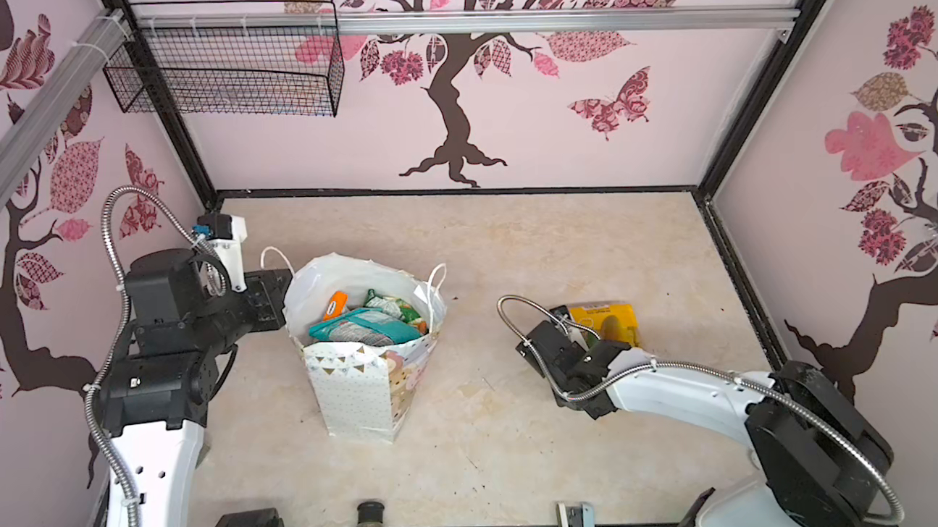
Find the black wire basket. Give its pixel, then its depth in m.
(185, 70), 1.228 m
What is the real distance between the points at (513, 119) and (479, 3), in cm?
27.9
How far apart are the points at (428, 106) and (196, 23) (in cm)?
45.6
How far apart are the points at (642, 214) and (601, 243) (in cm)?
14.0
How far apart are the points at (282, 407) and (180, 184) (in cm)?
57.2
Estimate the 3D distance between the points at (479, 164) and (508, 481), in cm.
69.0
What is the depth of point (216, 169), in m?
1.274
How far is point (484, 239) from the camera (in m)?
1.148
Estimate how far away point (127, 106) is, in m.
0.884
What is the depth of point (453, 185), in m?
1.259
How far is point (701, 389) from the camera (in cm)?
52.8
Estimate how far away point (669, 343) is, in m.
0.975
